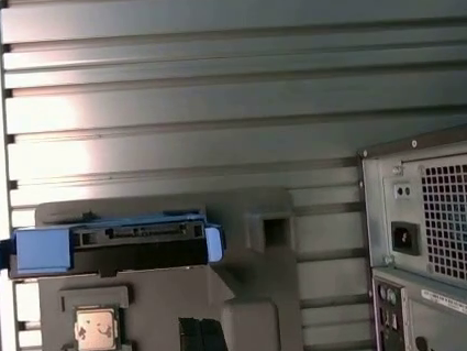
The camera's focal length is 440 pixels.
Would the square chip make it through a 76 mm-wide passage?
yes
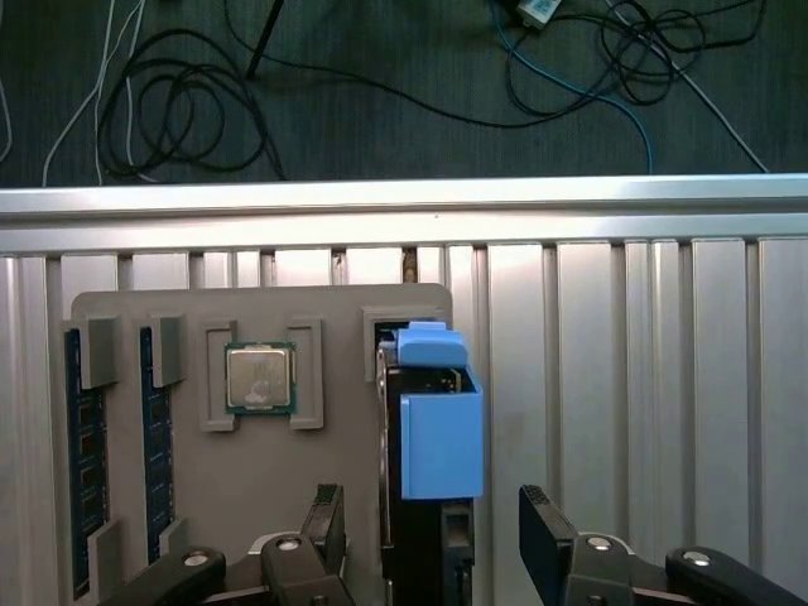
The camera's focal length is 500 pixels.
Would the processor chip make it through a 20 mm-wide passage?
no
